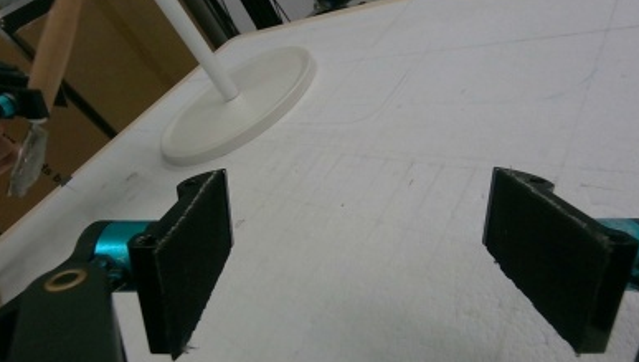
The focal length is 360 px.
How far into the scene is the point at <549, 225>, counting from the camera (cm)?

~8 centimetres

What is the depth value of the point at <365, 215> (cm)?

~21 centimetres

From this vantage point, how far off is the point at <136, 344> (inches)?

~9 inches

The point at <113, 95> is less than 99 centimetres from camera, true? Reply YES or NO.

NO

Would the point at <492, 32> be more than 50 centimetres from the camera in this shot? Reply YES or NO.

NO

